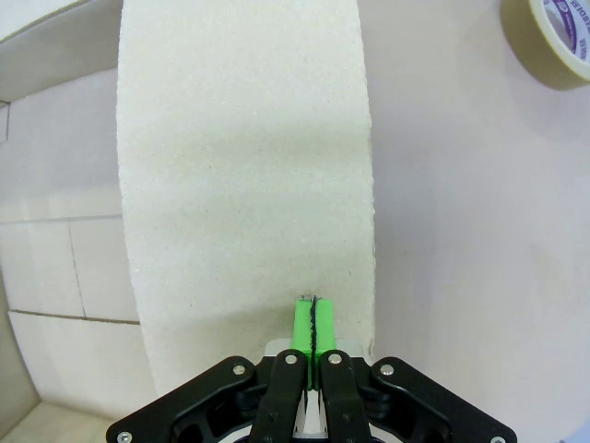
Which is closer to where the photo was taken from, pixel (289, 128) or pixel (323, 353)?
pixel (323, 353)
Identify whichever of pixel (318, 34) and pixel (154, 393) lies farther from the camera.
pixel (154, 393)
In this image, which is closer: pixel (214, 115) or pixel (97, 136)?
pixel (214, 115)
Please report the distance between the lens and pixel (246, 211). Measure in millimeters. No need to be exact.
135 mm
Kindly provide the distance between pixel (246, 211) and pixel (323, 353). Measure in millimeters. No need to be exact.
64 mm
